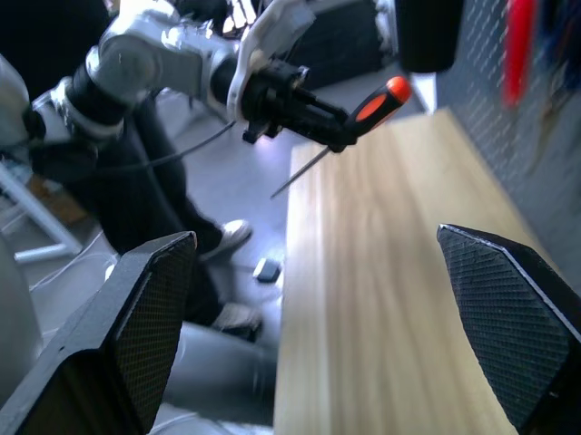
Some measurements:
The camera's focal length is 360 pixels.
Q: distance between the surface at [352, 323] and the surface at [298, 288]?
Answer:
They're about 8.2cm apart.
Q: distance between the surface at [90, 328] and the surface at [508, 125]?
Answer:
They're about 46.5cm apart.
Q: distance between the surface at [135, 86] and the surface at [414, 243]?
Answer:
They're about 34.2cm apart.
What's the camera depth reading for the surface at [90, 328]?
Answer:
Depth: 6.0cm.
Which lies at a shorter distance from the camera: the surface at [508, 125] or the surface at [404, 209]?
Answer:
That's the surface at [508, 125].
